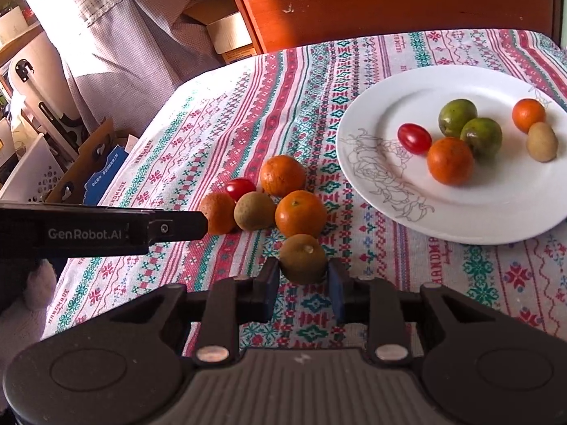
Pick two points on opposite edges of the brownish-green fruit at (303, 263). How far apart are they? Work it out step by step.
True span: about 2.4 cm
Endpoints: (298, 234), (307, 284)
Apparent span = sqrt((307 - 298)^2 + (284 - 234)^2) = 51 px
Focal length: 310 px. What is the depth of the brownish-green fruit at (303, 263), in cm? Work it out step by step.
Distance = focal length * true span / apparent span = 310 * 2.4 / 51 = 14.6 cm
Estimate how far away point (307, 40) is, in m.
0.380
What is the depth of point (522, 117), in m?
0.179
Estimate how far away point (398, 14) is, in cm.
32.1
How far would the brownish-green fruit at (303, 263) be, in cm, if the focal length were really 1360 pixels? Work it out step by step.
Distance = focal length * true span / apparent span = 1360 * 2.4 / 51 = 64.0 cm
